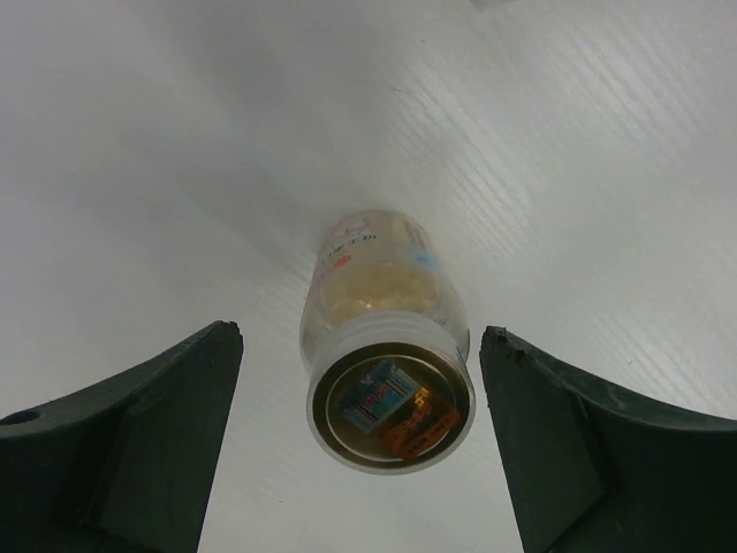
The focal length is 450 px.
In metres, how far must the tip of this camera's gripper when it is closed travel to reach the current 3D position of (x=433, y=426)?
0.051

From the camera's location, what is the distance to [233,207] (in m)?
0.181

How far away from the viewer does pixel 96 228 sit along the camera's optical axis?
18.3 centimetres

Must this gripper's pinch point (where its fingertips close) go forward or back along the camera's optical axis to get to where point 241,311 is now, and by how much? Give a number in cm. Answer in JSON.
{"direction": "forward", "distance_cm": 4.9}

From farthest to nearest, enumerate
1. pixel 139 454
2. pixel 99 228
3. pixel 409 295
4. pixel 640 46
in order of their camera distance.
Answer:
1. pixel 99 228
2. pixel 640 46
3. pixel 409 295
4. pixel 139 454

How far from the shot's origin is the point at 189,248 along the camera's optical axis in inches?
7.35

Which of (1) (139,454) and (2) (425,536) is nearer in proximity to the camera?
(1) (139,454)

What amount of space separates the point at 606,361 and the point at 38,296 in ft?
0.843

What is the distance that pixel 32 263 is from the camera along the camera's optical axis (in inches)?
7.42

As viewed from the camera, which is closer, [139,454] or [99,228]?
[139,454]

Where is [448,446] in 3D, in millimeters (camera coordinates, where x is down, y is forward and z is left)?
(39, 106, -19)

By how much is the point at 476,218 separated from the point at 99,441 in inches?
5.92

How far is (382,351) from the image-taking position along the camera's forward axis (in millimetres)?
97

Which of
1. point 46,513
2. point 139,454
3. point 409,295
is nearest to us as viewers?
point 46,513

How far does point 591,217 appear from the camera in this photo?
184 mm

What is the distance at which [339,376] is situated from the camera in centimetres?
9.9

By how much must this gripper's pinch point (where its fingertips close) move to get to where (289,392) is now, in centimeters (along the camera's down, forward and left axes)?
(3.5, 6.5, 3.5)

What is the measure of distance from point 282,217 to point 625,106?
13.8 cm

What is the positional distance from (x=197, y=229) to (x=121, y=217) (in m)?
0.031

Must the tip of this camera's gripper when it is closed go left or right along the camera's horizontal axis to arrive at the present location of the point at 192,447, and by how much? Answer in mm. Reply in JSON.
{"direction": "left", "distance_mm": 40}

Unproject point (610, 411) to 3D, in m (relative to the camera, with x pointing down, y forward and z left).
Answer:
(0.023, 0.077, -0.041)

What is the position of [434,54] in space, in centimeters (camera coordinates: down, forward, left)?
(-8.0, 16.1, -2.3)

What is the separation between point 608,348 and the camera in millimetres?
208

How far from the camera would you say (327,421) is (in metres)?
0.104

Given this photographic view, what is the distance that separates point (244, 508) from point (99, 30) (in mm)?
229

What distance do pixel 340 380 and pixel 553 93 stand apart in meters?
0.135

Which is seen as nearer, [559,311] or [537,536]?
[537,536]
